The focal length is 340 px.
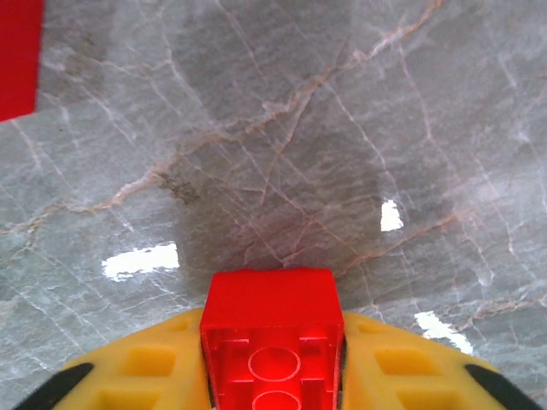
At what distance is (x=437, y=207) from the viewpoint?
3.40 inches

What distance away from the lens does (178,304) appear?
100 mm

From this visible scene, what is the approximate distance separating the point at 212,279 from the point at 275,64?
0.186 feet

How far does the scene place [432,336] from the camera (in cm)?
10.6

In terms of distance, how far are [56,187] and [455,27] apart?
0.10 metres

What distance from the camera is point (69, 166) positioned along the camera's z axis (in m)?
0.08

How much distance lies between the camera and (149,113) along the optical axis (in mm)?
76

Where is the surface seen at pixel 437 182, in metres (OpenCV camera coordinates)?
(0.040, -0.005, 0.084)

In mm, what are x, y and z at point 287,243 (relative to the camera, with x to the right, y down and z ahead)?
(3, 11, 91)

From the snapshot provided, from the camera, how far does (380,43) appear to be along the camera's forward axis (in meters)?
0.07

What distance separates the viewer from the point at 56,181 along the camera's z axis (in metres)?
0.08

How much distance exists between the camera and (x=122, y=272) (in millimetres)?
95

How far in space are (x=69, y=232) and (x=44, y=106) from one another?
3.3cm

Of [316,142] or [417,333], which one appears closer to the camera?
[316,142]

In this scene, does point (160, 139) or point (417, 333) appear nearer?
point (160, 139)

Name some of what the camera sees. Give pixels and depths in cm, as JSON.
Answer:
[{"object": "red lego", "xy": [273, 329], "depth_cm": 8.4}]
